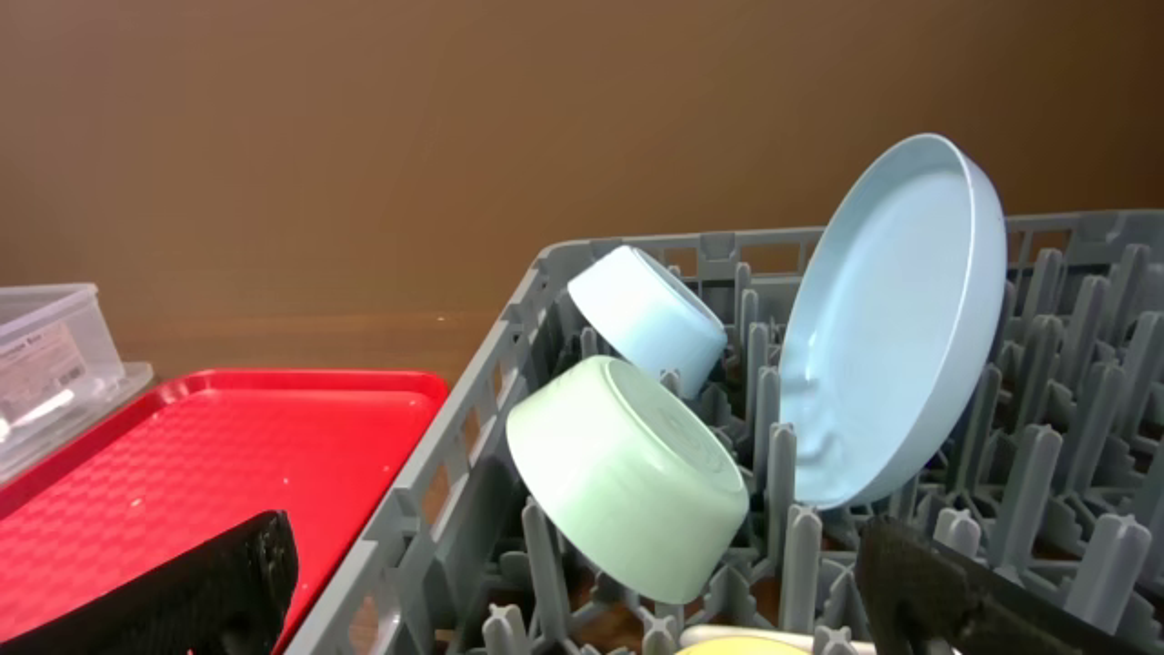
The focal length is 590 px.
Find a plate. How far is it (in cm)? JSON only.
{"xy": [903, 312], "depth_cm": 30.1}
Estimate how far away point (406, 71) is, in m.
0.563
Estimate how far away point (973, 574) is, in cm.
7.1
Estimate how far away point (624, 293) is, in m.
0.371
